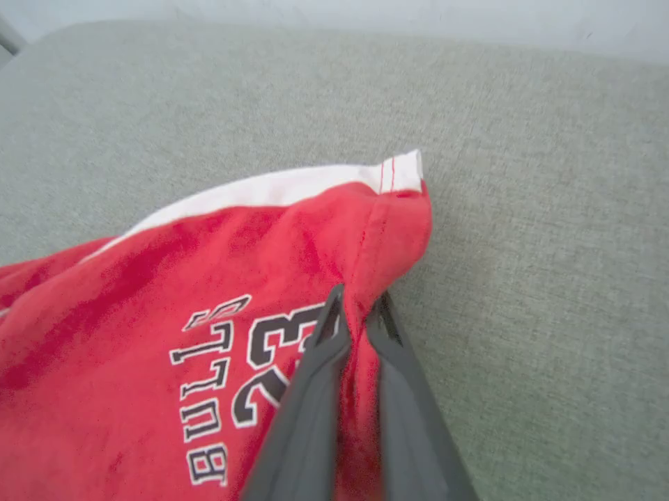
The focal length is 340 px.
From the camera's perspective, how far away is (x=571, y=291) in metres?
0.117

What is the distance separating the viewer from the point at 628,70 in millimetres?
157

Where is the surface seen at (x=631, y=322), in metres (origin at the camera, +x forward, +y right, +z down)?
(0.106, 0.101, 0.024)

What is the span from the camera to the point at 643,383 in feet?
0.318

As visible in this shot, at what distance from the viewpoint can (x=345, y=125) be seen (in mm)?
196

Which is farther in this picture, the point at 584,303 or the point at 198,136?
the point at 198,136

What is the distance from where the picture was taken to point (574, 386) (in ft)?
0.336

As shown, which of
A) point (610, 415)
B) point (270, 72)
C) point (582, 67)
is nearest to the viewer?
point (610, 415)

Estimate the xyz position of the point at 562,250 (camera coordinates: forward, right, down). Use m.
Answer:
(0.125, 0.088, 0.000)

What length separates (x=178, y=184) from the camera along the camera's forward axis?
0.215 m

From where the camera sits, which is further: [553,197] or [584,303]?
[553,197]

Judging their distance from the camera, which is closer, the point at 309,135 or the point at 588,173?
the point at 588,173

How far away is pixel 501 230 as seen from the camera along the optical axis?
137 millimetres

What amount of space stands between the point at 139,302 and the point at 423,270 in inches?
5.32

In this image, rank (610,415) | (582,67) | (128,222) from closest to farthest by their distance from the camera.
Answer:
(610,415), (582,67), (128,222)

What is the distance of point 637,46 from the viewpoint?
289 millimetres

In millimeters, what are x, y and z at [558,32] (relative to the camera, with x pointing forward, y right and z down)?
(321, 215, -210)

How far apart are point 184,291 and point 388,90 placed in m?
0.154

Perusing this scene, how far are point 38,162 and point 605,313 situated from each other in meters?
0.386

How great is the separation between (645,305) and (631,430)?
0.140ft

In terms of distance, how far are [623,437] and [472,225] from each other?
0.090m

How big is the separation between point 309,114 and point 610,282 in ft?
0.575

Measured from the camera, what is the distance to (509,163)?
15.1 centimetres
